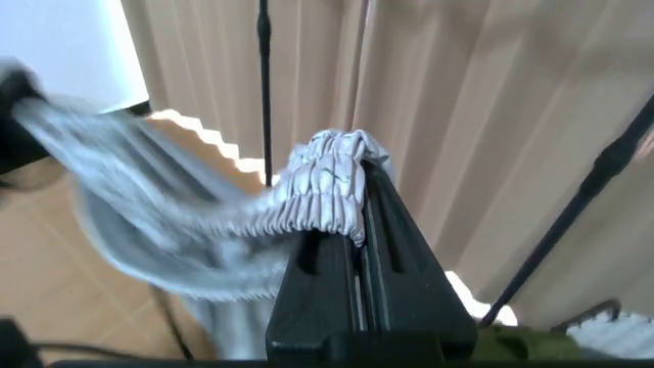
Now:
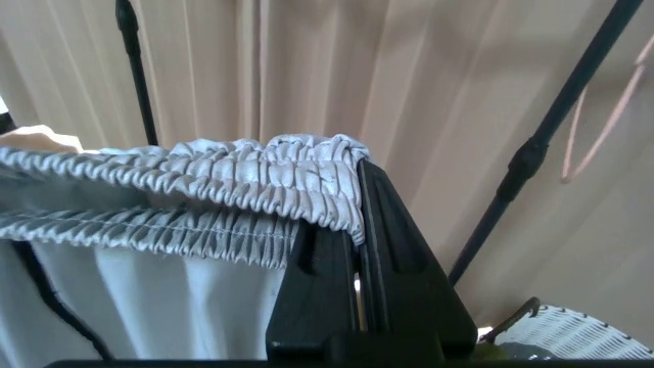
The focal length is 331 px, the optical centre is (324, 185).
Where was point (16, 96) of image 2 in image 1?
[154, 87]
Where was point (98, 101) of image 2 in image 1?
[218, 93]
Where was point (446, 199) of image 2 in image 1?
[528, 201]
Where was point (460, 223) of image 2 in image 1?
[541, 227]
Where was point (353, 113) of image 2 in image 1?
[441, 112]
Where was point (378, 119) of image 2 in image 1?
[466, 118]
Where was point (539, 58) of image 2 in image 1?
[645, 63]
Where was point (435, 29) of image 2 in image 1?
[532, 35]
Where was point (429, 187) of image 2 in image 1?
[511, 188]
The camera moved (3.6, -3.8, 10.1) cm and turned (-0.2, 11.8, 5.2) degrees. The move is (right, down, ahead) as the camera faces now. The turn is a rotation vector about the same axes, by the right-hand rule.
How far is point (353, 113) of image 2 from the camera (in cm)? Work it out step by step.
Match in image 1: (441, 112)
Lens distortion: small
With the camera's turn undone = (441, 112) rotated by (0.2, -11.8, -5.2) degrees = (362, 107)
Shift in x = 362 − 353 = 9 px, too small to triangulate
Depth by eye ≈ 78.5 cm
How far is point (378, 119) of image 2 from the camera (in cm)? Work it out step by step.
Match in image 1: (466, 118)
Lens distortion: small
With the camera's turn undone = (466, 118) rotated by (0.2, -11.8, -5.2) degrees = (385, 112)
Shift in x = 385 − 378 = 7 px, too small to triangulate
Depth by eye ≈ 78.0 cm
